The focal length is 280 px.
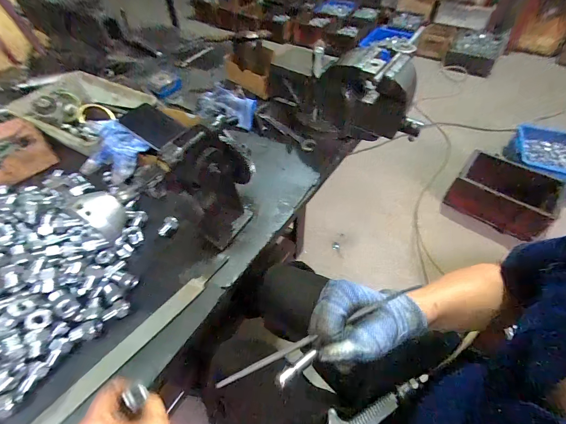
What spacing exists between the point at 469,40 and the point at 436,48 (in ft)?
1.358

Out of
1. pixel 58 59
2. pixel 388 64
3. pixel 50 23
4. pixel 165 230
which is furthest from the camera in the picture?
pixel 58 59

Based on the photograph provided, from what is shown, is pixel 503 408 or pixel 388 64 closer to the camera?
pixel 503 408

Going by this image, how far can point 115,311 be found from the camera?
34.8cm

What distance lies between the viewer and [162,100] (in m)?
0.691

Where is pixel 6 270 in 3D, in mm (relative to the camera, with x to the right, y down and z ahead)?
(-332, 71, 332)

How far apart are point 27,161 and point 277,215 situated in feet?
1.558

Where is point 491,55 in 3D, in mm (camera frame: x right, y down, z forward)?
(1610, -1209, 2139)

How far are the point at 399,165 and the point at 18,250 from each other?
136.2 centimetres

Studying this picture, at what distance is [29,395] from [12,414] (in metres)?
0.019

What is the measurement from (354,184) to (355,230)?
0.826 feet

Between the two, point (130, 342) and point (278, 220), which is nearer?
point (130, 342)

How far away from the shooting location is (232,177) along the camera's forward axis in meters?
0.424

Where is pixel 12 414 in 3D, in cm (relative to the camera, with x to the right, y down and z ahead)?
(-28.5, 21.4, 29.1)

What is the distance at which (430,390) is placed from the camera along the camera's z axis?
363mm

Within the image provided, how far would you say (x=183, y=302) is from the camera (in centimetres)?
37.0

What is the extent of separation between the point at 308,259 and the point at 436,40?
6.356 ft

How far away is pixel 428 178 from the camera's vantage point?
1.381 m

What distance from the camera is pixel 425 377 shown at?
14.87 inches

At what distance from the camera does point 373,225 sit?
118.4 cm

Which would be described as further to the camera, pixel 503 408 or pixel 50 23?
pixel 50 23

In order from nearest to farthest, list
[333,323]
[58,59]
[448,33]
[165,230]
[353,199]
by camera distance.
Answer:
[333,323] < [165,230] < [58,59] < [353,199] < [448,33]

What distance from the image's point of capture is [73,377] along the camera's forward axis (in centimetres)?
32.5
